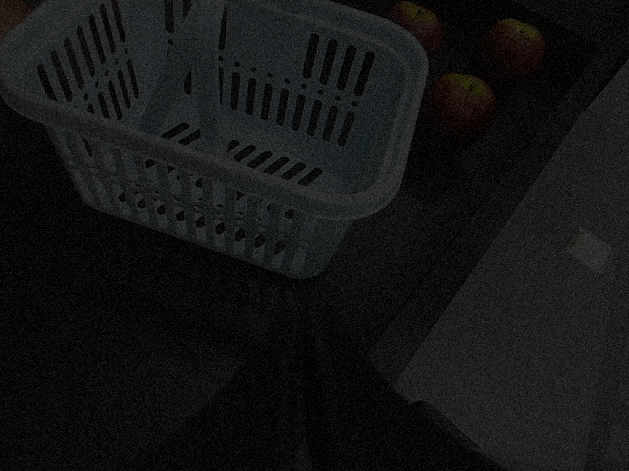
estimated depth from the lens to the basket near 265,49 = 42.5 centimetres
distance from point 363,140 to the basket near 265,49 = 11.9 centimetres
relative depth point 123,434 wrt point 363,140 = -12.6 centimetres
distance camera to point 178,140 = 46.9 centimetres
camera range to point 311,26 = 39.8 centimetres
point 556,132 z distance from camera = 46.4 centimetres
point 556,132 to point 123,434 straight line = 44.5 centimetres
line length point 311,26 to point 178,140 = 16.8 centimetres
